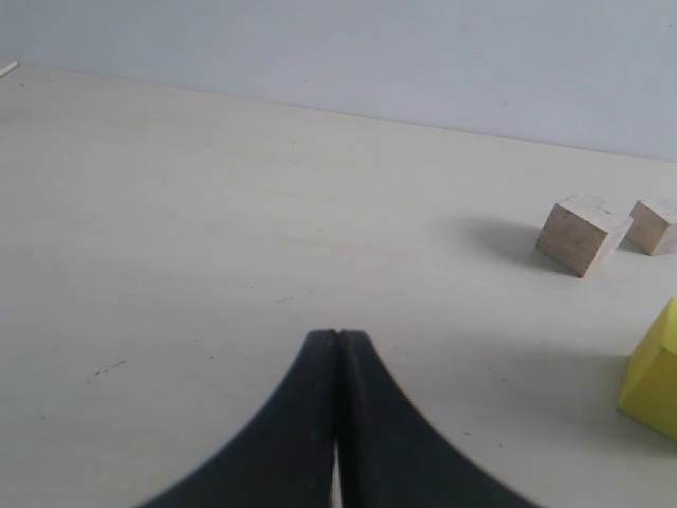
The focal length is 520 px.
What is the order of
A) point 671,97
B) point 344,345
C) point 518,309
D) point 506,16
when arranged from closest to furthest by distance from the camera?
point 344,345, point 518,309, point 506,16, point 671,97

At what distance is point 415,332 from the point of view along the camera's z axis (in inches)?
14.65

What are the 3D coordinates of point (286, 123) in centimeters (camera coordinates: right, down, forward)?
(-6.0, -12.8, 62.1)

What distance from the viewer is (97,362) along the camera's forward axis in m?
0.31

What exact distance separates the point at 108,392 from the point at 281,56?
0.45 m

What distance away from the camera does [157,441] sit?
280 millimetres

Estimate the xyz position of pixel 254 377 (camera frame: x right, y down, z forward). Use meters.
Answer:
(-0.051, 0.090, 0.322)

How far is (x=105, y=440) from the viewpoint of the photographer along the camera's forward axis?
0.28 meters

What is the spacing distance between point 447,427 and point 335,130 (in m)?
0.40

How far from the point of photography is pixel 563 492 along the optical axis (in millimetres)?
291

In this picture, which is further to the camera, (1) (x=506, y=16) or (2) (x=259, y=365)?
(1) (x=506, y=16)

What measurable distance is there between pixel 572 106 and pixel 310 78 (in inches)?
13.00

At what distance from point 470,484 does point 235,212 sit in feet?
1.35

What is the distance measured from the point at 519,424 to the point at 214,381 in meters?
0.19

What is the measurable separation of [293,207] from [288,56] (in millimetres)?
242

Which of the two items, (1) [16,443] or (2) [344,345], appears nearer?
(2) [344,345]

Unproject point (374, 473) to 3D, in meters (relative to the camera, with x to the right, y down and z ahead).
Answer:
(0.005, 0.030, 0.065)

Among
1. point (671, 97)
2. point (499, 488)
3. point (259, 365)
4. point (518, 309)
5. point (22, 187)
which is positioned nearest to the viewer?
point (499, 488)

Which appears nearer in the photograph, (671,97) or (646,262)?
(646,262)

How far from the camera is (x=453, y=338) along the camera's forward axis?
14.72 inches

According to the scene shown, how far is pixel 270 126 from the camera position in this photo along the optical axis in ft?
1.99

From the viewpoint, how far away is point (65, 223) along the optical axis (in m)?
0.41

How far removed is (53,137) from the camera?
51.6cm
